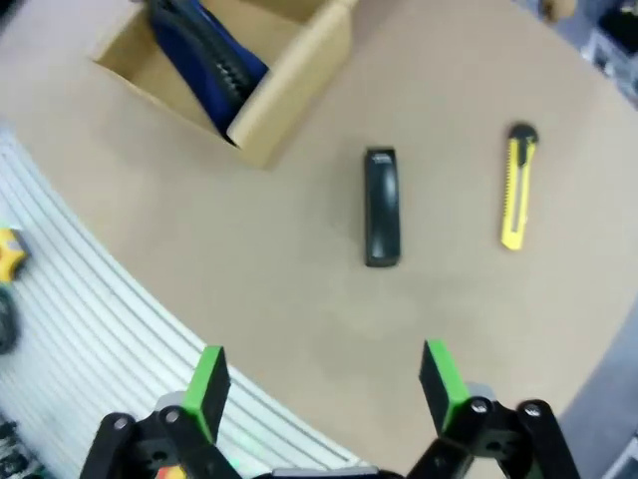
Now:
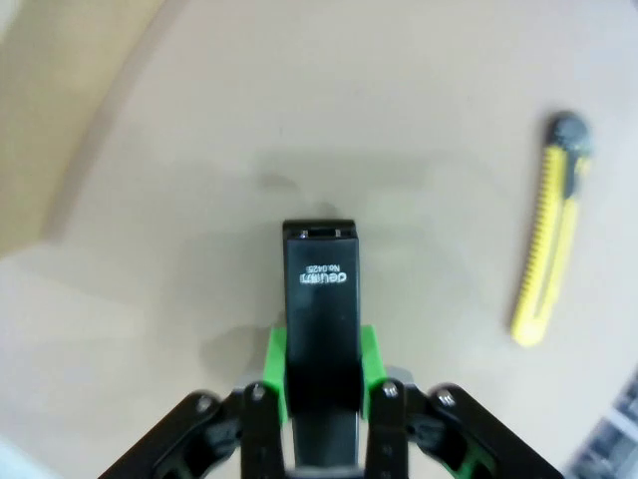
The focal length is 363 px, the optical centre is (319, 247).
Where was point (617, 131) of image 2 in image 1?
[567, 135]
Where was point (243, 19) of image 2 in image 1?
[362, 82]
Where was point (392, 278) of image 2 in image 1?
[428, 201]
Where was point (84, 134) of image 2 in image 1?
[287, 122]
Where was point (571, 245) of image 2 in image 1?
[538, 200]
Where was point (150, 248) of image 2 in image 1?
[314, 175]
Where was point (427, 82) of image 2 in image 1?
[443, 111]
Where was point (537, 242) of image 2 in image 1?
[508, 189]
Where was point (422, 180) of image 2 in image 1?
[442, 155]
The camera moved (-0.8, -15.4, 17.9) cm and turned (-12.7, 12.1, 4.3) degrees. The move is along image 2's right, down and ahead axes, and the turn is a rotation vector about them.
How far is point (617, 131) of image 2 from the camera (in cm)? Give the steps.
Same point in image 1: (567, 135)
Lens distortion: too large to triangulate
Depth by eye ≈ 19.5 cm
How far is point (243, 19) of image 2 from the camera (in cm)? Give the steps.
Same point in image 1: (362, 82)
Lens distortion: too large to triangulate
Depth by eye ≈ 14.6 cm
